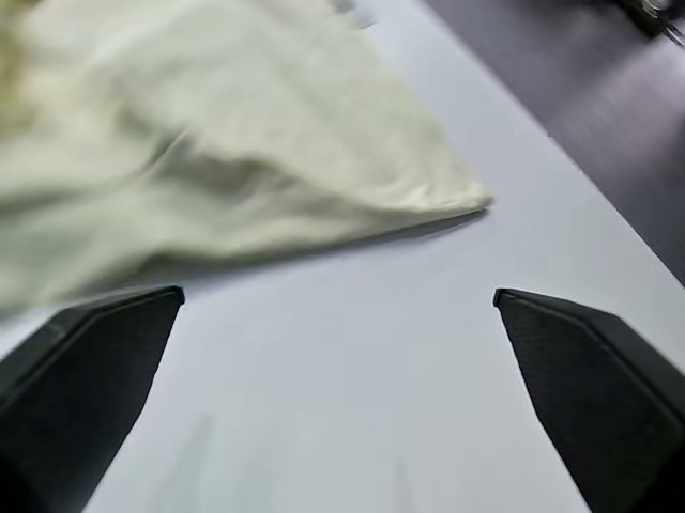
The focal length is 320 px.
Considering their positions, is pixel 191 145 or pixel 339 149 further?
pixel 339 149

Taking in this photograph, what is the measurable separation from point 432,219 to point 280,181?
0.383 ft

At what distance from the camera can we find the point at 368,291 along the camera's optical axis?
19.5cm

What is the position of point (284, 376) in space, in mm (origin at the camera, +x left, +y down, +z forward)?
(28, 49, 156)

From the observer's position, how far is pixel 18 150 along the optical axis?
0.464 ft

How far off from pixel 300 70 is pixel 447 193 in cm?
14.7

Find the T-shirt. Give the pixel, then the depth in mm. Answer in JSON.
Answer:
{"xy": [192, 139], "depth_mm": 171}

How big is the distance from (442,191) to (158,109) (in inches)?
7.86

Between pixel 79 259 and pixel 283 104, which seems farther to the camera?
pixel 283 104

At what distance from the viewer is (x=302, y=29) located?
0.877ft

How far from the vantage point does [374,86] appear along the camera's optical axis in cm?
27.7

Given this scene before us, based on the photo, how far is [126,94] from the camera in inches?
6.89

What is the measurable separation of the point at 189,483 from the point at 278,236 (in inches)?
4.64

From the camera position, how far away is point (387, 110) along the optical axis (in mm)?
271

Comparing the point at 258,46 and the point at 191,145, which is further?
the point at 258,46

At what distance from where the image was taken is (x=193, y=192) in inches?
6.56

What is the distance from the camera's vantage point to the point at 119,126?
16.7 centimetres

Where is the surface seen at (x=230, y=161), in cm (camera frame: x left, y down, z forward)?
(6.3, -6.3, 18.2)
